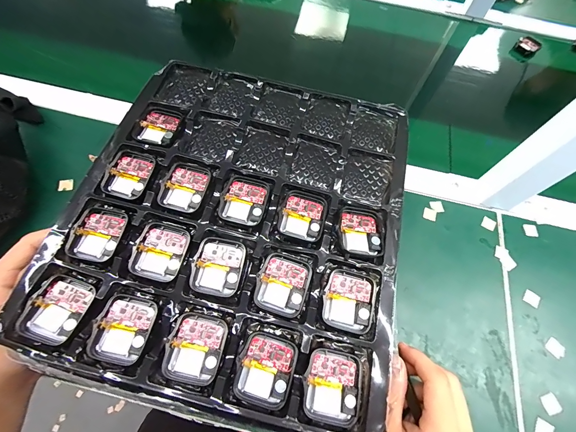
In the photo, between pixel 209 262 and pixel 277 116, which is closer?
pixel 209 262

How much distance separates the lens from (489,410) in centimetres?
27.7

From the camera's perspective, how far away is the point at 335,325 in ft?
0.677

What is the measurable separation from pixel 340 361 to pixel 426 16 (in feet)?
2.328

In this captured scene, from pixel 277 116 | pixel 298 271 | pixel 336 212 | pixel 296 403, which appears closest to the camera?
pixel 296 403

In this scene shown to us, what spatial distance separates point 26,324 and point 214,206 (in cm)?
14.8

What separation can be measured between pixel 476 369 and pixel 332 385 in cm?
19.8

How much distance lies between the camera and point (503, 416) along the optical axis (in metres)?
0.276

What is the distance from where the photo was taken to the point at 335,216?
238mm

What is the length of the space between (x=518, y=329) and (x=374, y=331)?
226mm

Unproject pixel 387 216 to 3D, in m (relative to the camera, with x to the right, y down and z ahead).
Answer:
(0.085, 0.000, 0.242)

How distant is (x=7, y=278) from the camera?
0.756 feet

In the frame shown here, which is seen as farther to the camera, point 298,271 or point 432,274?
point 432,274

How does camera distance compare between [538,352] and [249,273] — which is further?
[538,352]

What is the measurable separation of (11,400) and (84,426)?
813 millimetres

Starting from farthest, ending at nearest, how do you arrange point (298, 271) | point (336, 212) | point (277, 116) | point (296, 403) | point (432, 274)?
point (432, 274)
point (277, 116)
point (336, 212)
point (298, 271)
point (296, 403)

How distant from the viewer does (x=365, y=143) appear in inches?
11.08

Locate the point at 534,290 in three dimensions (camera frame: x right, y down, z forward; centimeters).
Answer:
(28.8, 8.7, 33.1)

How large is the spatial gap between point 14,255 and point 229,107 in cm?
22.8

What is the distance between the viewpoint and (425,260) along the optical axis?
33.8 centimetres

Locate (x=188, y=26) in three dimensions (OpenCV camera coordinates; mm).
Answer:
(-356, -680, 1016)

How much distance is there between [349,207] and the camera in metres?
0.244

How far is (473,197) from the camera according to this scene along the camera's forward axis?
1.231ft
